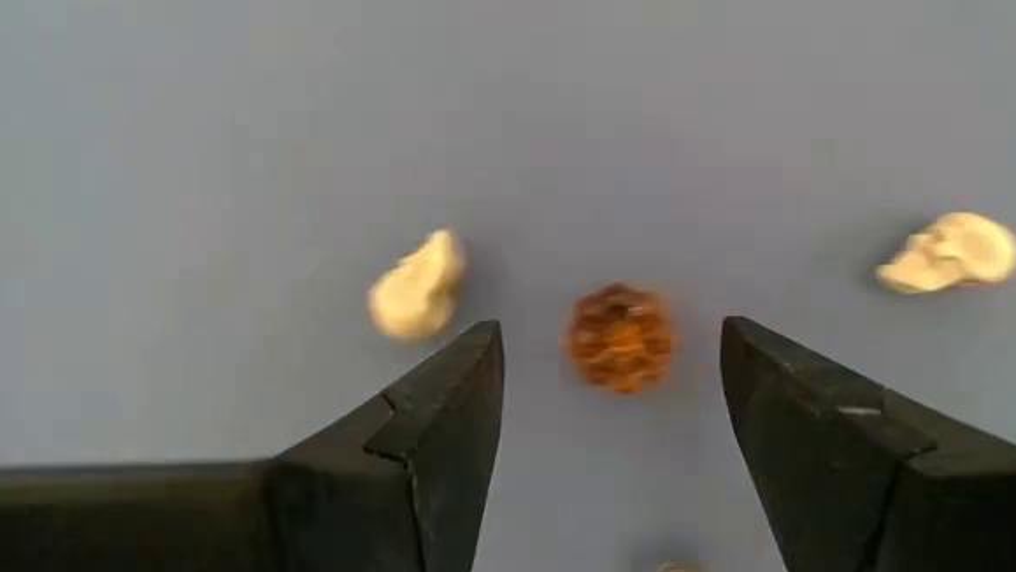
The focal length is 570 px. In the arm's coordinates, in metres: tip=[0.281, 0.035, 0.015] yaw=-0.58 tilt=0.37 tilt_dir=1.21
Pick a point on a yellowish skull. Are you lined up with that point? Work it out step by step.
Yellowish skull: at (965, 251)
Spot straight below the gripper: (610, 340)
Gap right in the image: about 0.071 m
Gap up in the image: about 0.019 m
Image right, in the arm's axes = (cos(yaw), sin(yaw)) = (cos(-0.58), sin(-0.58)) = (0.836, -0.548)
Image up, in the arm's axes = (-sin(yaw), cos(yaw)) = (0.548, 0.836)
Move = gap right * image right + gap up * image up = 0.071 * (0.836, -0.548) + 0.019 * (0.548, 0.836) = (0.070, -0.023) m
Goal = tip + move = (0.281, 0.035) + (0.070, -0.023) = (0.351, 0.012) m
Distance to move = sqrt(0.070^2 + (-0.023)^2) = 0.074 m
Lined up (within 0.02 m)? 0.074 >= 0.02, so no
